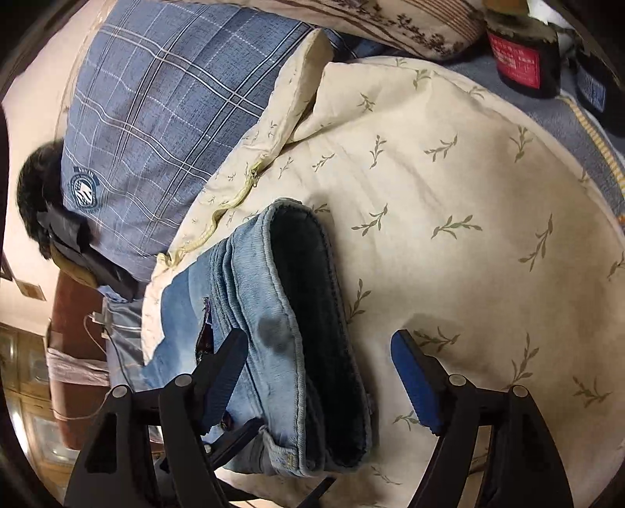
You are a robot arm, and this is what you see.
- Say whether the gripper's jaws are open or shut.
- open
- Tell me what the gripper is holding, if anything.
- The gripper doesn't appear to be holding anything, though its left finger is right by the blue denim item.
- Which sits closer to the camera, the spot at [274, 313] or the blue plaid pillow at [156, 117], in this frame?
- the spot at [274, 313]
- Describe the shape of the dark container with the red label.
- It is a short, rounded cylinder like a jar.
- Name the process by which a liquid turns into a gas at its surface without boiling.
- The process is called evaporation.
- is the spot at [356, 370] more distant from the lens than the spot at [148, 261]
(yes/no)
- no
